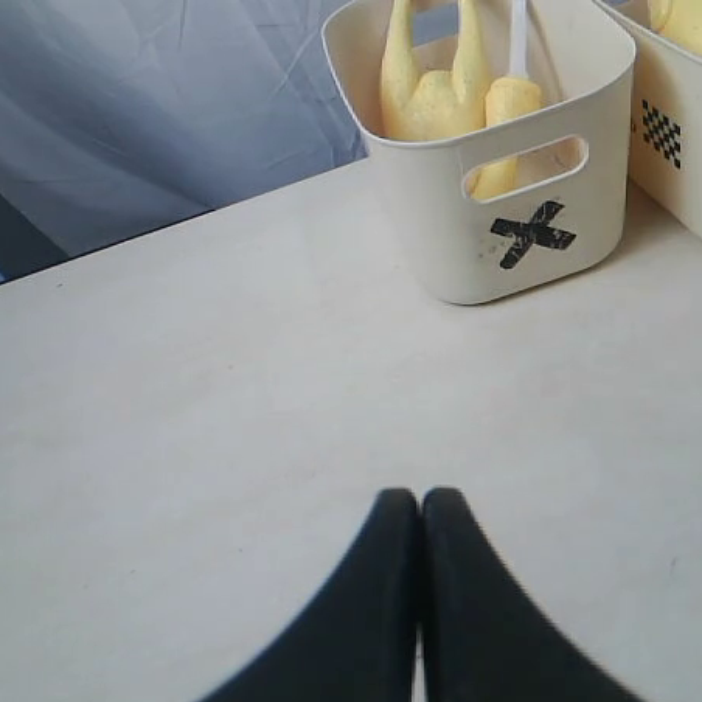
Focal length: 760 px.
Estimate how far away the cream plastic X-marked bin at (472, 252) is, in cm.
47.7
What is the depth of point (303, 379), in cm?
52.9
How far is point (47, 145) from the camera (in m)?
0.87
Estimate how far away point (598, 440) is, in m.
0.45
